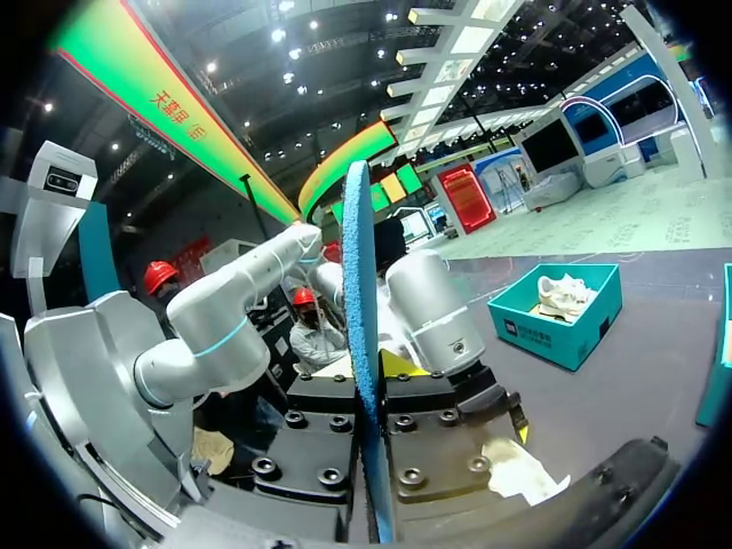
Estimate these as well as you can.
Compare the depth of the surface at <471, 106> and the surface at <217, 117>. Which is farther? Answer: The surface at <471, 106>.
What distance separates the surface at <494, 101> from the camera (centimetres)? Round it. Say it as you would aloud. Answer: Seven hundred twenty-seven centimetres.
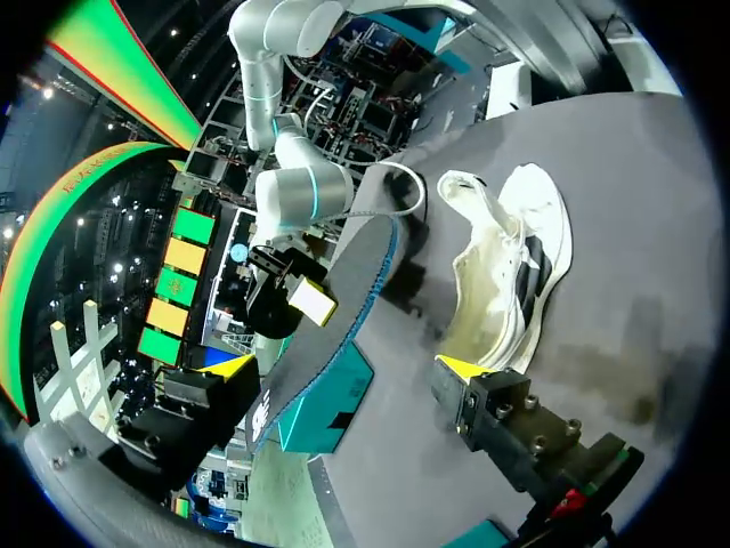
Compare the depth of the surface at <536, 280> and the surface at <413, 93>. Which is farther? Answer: The surface at <413, 93>.
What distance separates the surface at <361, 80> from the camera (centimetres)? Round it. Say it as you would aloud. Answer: Two hundred eight centimetres.
